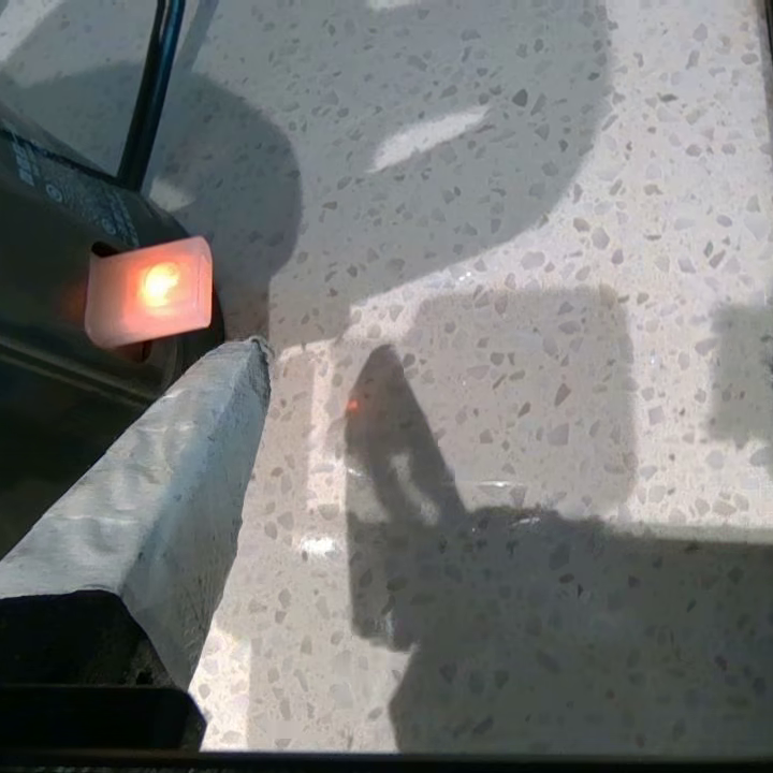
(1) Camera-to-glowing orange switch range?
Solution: Close to 12.6 cm.
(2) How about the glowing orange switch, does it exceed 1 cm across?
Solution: yep
